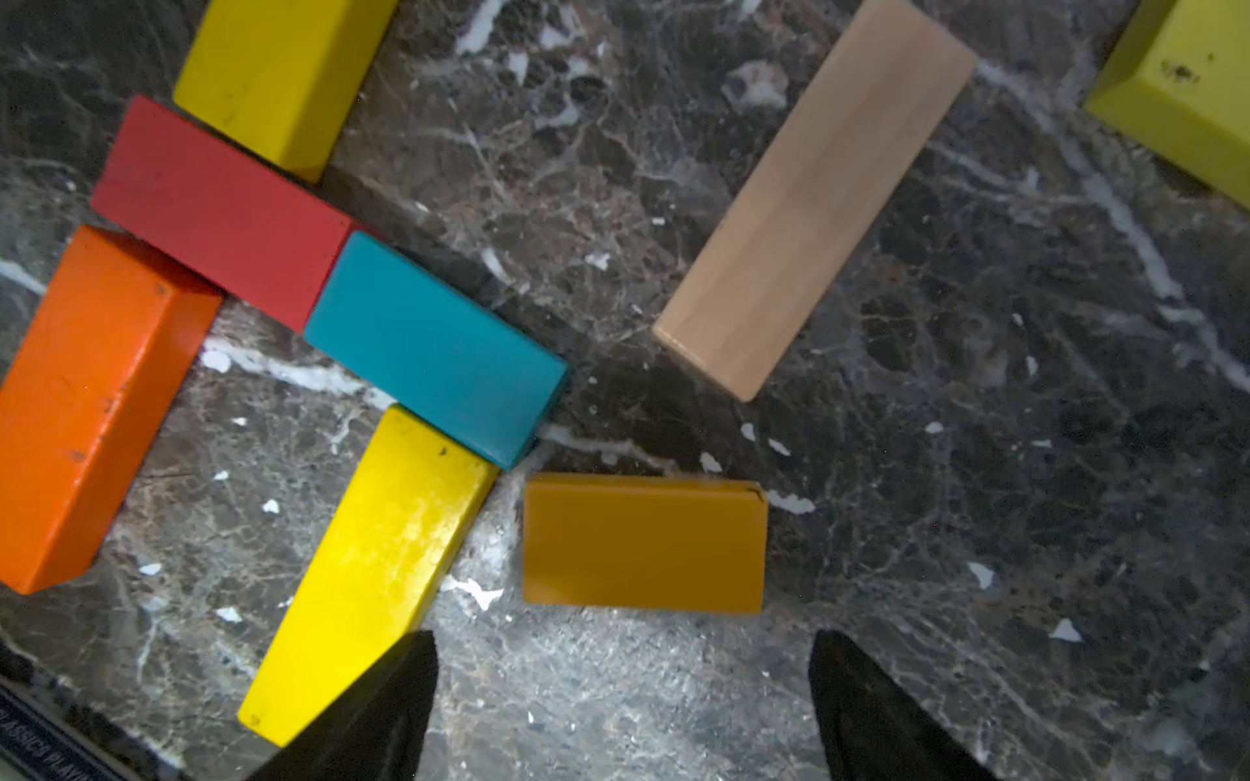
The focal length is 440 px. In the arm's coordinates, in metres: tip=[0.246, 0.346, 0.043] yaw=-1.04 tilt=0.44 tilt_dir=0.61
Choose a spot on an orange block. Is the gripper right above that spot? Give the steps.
Orange block: at (127, 310)
Spot straight below the gripper: (623, 615)
Gap right in the picture ≈ -0.124 m
Gap up in the picture ≈ 0.069 m
Picture right, in the arm's axes = (cos(yaw), sin(yaw)) = (cos(-1.04), sin(-1.04)) = (0.506, -0.862)
Picture up, in the arm's axes = (-sin(yaw), cos(yaw)) = (0.862, 0.506)
Move = gap right · picture right + gap up · picture up = -0.124 · (0.506, -0.862) + 0.069 · (0.862, 0.506) = (-0.003, 0.142) m
New position = tip + move = (0.246, 0.346) + (-0.003, 0.142) = (0.243, 0.488) m
Distance to move = √((-0.003)² + 0.142²) = 0.142 m
Lined up (within 0.02 m)? 0.142 ≥ 0.02, so no
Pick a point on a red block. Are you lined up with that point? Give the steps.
Red block: at (184, 191)
Spot straight below the gripper: (623, 615)
Gap right in the picture ≈ -0.107 m
Gap up in the picture ≈ 0.096 m
Picture right, in the arm's axes = (cos(yaw), sin(yaw)) = (cos(-1.04), sin(-1.04)) = (0.506, -0.862)
Picture up, in the arm's axes = (-sin(yaw), cos(yaw)) = (0.862, 0.506)
Move = gap right · picture right + gap up · picture up = -0.107 · (0.506, -0.862) + 0.096 · (0.862, 0.506) = (0.029, 0.141) m
New position = tip + move = (0.246, 0.346) + (0.029, 0.141) = (0.275, 0.487) m
Distance to move = √(0.029² + 0.141²) = 0.144 m
Lined up (within 0.02 m)? 0.144 ≥ 0.02, so no
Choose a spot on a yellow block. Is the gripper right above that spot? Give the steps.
Yellow block: at (418, 486)
Spot straight below the gripper: (623, 615)
Gap right in the picture ≈ -0.051 m
Gap up in the picture ≈ 0.029 m
Picture right, in the arm's axes = (cos(yaw), sin(yaw)) = (cos(-1.04), sin(-1.04)) = (0.506, -0.862)
Picture up, in the arm's axes = (-sin(yaw), cos(yaw)) = (0.862, 0.506)
Move = gap right · picture right + gap up · picture up = -0.051 · (0.506, -0.862) + 0.029 · (0.862, 0.506) = (-0.001, 0.059) m
New position = tip + move = (0.246, 0.346) + (-0.001, 0.059) = (0.245, 0.405) m
Distance to move = √((-0.001)² + 0.059²) = 0.059 m
Lined up (within 0.02 m)? 0.059 ≥ 0.02, so no
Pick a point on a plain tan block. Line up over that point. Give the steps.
Plain tan block: at (892, 77)
Spot straight below the gripper: (623, 615)
Gap right in the picture ≈ 0.060 m
Gap up in the picture ≈ 0.120 m
Picture right, in the arm's axes = (cos(yaw), sin(yaw)) = (cos(-1.04), sin(-1.04)) = (0.506, -0.862)
Picture up, in the arm's axes = (-sin(yaw), cos(yaw)) = (0.862, 0.506)
Move = gap right · picture right + gap up · picture up = 0.060 · (0.506, -0.862) + 0.120 · (0.862, 0.506) = (0.134, 0.009) m
New position = tip + move = (0.246, 0.346) + (0.134, 0.009) = (0.380, 0.355) m
Distance to move = √(0.134² + 0.009²) = 0.134 m
Lined up to begin with (within 0.02 m)? 0.134 ≥ 0.02, so no
